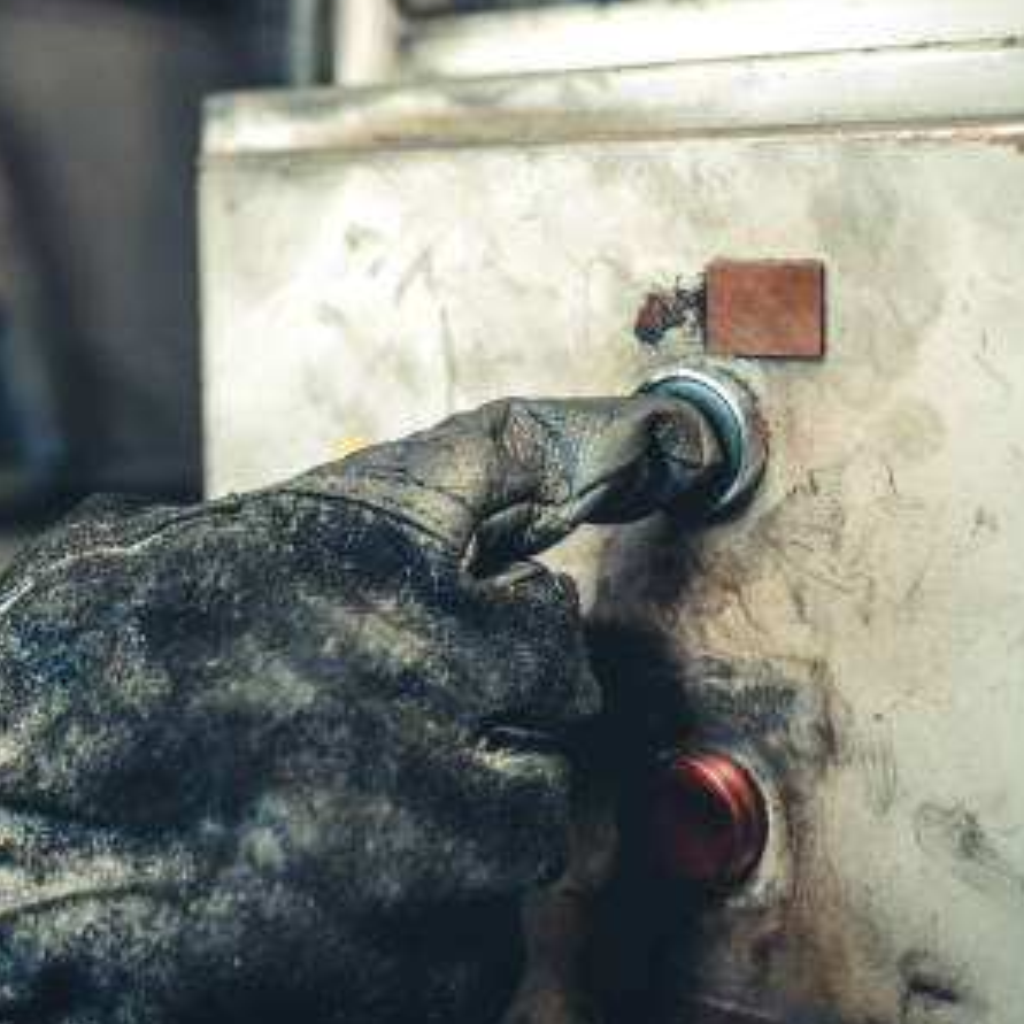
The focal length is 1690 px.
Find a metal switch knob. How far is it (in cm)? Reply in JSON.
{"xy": [725, 425], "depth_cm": 33.7}
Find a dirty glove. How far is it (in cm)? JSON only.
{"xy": [149, 791], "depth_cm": 30.4}
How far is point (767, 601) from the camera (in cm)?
34.0
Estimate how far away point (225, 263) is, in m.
0.402
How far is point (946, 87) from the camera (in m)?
0.322
